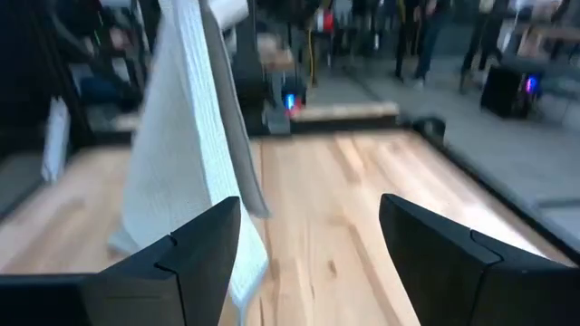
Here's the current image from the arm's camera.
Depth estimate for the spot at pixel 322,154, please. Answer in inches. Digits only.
23.4
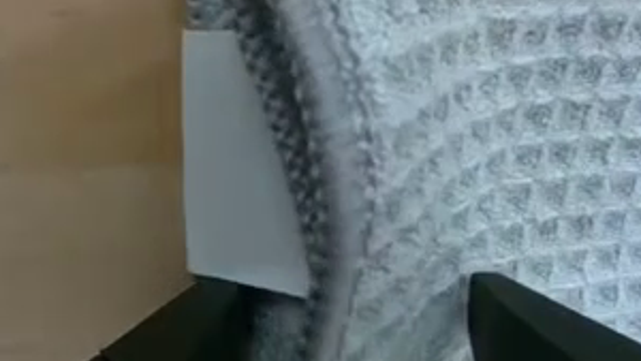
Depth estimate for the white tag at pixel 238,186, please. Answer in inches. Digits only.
3.7
